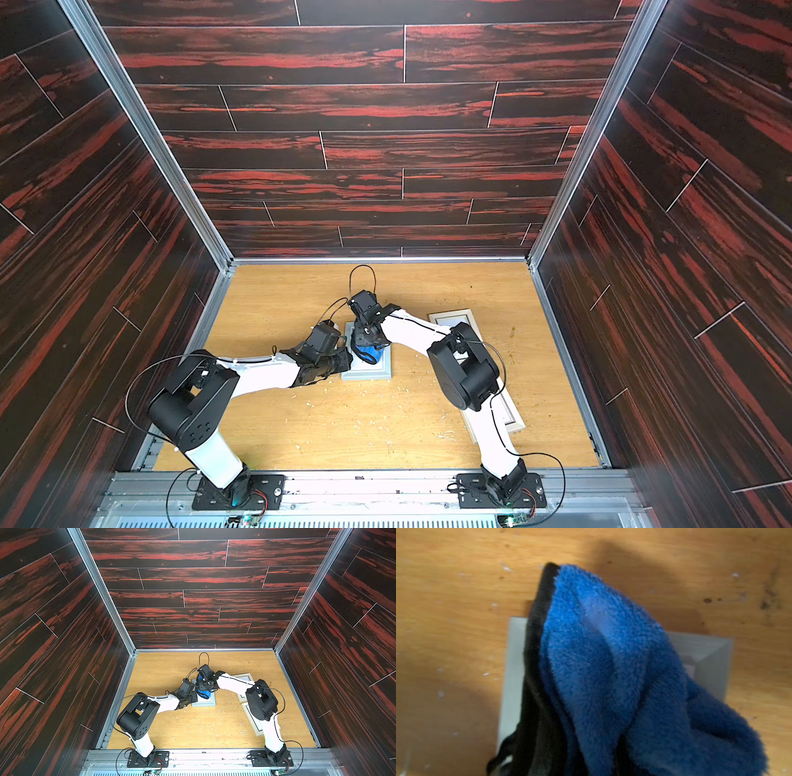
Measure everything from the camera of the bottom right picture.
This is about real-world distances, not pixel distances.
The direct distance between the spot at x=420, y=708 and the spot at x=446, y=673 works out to 44mm.
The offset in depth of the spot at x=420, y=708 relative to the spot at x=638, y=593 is 34mm.
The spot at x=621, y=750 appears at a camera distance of 62mm.
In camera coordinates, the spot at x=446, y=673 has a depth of 144mm.
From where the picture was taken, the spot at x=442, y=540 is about 143mm away.
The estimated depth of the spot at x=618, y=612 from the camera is 68mm.
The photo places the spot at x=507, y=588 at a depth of 133mm.
